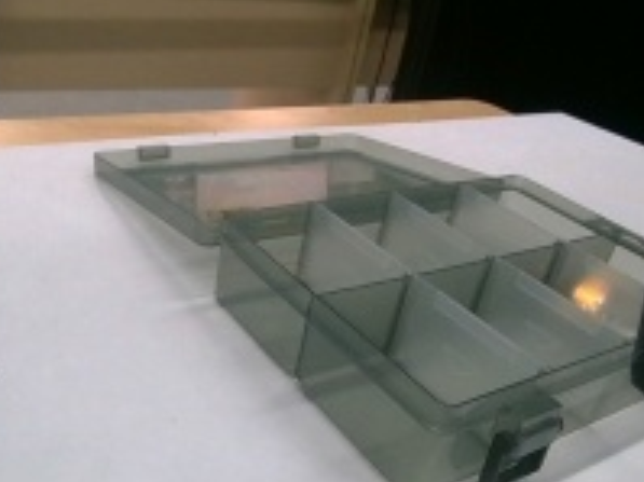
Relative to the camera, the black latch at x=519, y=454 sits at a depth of 23.5 centimetres.
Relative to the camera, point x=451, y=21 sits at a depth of 126.1 centimetres.
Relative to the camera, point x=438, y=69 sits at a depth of 129.0 centimetres.
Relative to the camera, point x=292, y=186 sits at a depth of 43.2 centimetres.
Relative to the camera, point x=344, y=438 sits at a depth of 25.0 centimetres.
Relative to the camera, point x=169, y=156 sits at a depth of 42.9 centimetres.
